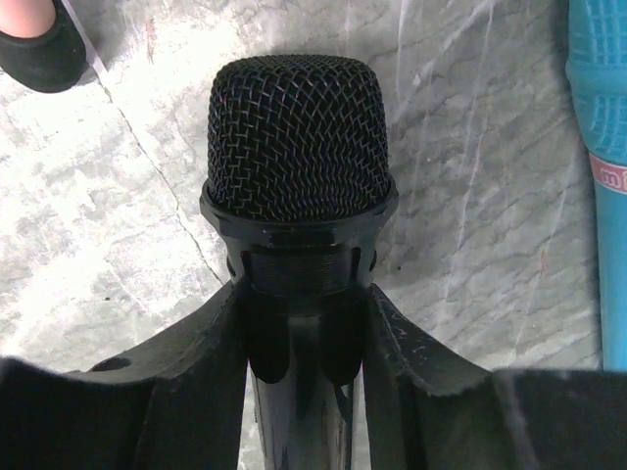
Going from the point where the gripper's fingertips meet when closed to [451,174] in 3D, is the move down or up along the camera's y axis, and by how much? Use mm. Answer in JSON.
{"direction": "up", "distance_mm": 38}

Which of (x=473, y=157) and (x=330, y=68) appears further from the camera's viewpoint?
(x=473, y=157)

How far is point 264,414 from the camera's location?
132mm

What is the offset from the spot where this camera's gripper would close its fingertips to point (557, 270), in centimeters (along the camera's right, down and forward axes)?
(9.3, -0.5, 0.7)

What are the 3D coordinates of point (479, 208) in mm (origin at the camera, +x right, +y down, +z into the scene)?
(57, -9, 143)

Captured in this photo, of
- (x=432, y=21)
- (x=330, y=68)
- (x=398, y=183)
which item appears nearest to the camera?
(x=330, y=68)

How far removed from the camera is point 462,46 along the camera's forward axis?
12.1 centimetres

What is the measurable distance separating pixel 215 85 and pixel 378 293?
7.1 centimetres

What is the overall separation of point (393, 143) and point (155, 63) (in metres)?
0.07

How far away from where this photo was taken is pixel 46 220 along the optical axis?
140 millimetres

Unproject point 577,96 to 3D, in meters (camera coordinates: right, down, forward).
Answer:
(0.071, -0.037, 0.110)

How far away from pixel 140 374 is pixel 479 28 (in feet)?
0.40

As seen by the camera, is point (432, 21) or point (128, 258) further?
point (128, 258)

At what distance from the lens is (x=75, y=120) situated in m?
0.13

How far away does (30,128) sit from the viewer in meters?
0.13

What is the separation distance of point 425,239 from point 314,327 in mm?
57

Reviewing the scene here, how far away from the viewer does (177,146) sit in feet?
0.43

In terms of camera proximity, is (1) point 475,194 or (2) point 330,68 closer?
(2) point 330,68

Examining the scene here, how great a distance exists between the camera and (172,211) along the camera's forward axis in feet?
0.46

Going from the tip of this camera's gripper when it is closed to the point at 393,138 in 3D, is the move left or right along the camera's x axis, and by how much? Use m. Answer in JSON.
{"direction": "right", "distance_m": 0.026}

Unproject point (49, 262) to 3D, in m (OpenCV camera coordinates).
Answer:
(-0.090, 0.010, 0.147)

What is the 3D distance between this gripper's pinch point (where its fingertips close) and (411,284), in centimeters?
3.8

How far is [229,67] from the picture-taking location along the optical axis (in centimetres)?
10.1

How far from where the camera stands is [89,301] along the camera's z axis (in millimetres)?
154

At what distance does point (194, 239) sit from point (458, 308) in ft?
0.34

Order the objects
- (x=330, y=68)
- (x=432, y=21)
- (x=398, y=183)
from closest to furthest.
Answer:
(x=330, y=68) < (x=432, y=21) < (x=398, y=183)

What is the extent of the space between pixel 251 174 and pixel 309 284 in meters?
0.03
